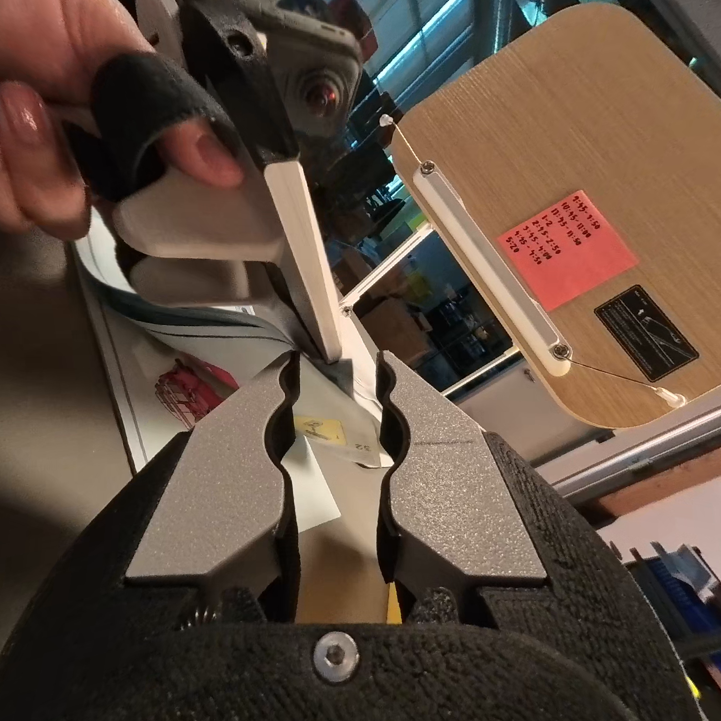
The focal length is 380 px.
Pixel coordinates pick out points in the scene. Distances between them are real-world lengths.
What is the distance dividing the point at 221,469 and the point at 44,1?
13.9 cm

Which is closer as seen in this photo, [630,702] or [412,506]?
[630,702]

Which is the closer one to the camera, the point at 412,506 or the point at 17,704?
the point at 17,704

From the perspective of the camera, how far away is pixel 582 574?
0.207ft

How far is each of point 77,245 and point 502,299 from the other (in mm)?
286

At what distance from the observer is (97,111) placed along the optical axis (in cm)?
11.2

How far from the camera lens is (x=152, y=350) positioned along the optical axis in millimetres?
186

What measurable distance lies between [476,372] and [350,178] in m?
3.780

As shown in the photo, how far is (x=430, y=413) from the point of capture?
0.333 feet

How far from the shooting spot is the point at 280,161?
12.4 cm

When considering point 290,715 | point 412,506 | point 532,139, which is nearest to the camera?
point 290,715

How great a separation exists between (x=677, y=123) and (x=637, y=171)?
1.92 inches

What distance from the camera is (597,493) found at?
8.128 ft

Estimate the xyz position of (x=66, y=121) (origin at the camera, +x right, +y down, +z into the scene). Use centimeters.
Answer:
(-9.6, -7.7, 12.5)

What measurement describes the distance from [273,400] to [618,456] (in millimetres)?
4309

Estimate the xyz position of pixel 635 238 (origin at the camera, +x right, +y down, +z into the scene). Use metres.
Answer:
(0.218, -0.095, 0.329)

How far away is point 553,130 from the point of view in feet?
1.180

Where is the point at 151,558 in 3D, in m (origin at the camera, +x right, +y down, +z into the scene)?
(-0.036, 0.034, 0.062)

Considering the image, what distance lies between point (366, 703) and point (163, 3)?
0.636ft

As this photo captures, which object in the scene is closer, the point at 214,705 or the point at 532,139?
the point at 214,705

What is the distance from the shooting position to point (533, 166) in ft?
1.164

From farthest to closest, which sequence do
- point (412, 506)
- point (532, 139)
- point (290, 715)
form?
point (532, 139) → point (412, 506) → point (290, 715)

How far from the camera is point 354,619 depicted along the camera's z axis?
7.50 inches
